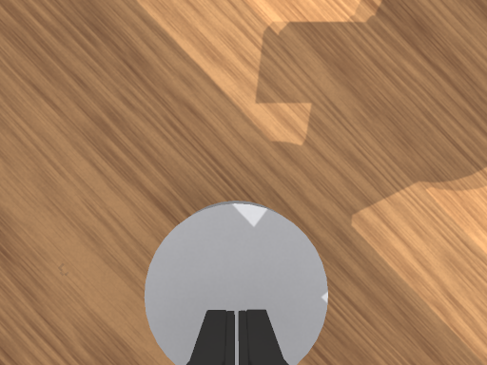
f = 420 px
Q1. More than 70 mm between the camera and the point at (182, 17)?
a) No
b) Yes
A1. b

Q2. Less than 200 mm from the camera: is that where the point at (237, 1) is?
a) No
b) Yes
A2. b

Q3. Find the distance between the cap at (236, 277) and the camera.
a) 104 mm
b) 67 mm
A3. a

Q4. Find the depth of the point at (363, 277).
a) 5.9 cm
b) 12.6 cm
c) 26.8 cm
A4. b

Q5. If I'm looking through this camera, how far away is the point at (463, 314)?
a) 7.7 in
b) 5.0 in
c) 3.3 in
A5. b

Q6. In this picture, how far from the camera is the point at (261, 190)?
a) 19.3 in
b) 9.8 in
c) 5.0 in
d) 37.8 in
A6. c

